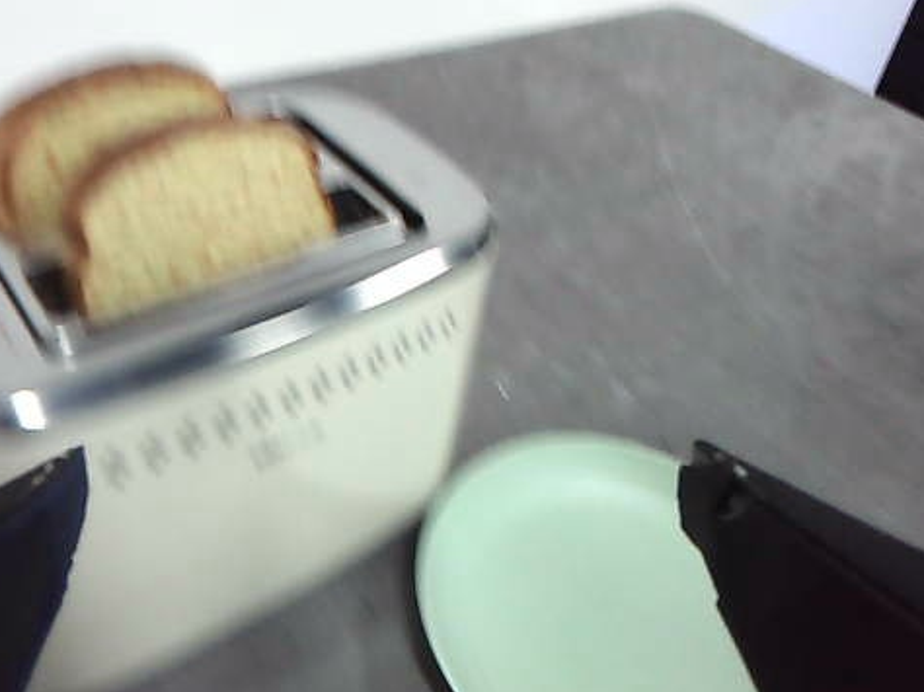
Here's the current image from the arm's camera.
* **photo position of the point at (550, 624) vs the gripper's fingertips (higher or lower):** Lower
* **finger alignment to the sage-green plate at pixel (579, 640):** Right 9.3 centimetres, down 23.7 centimetres
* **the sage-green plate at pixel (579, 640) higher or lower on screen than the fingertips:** Lower
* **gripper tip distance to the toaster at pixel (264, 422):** 20.4 centimetres
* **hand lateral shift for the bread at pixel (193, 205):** Left 7.1 centimetres
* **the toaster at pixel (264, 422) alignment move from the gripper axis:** Left 4.7 centimetres, down 8.8 centimetres
